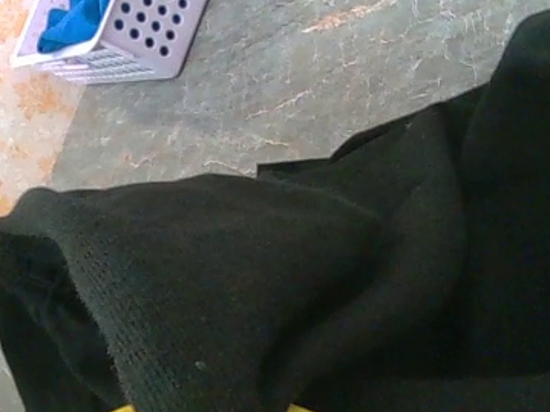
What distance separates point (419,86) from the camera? approximately 12.2 in
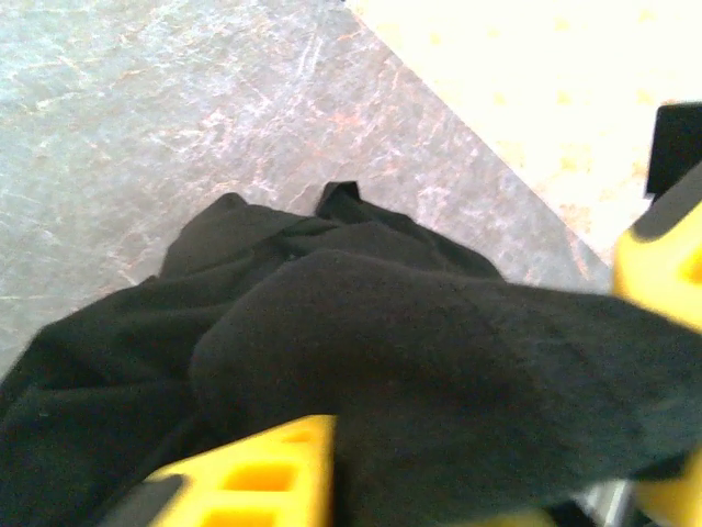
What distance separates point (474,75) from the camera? approximately 26.1 in
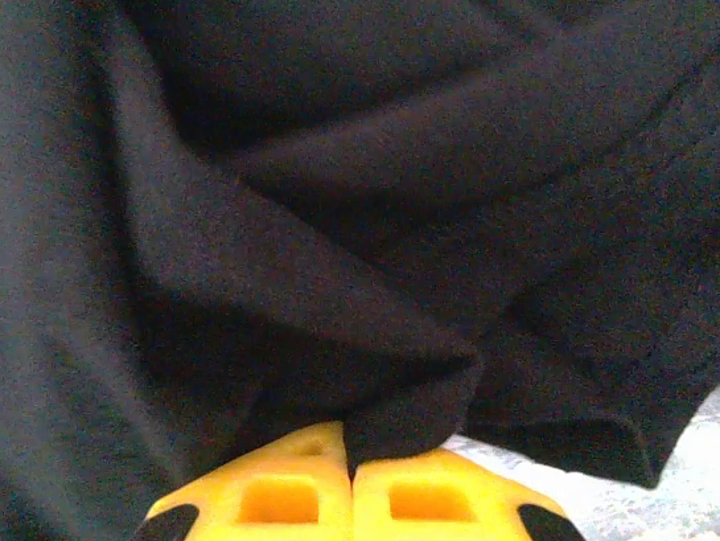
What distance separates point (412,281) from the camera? approximately 3.5 in
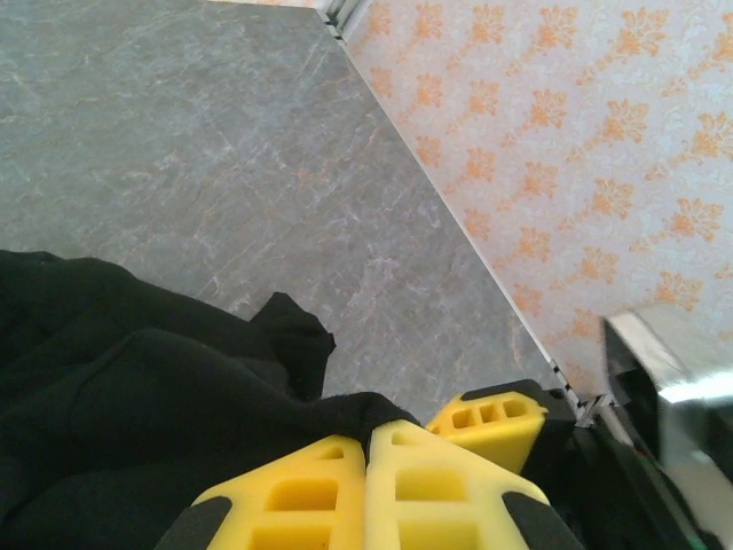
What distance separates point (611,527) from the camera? approximately 6.9 in
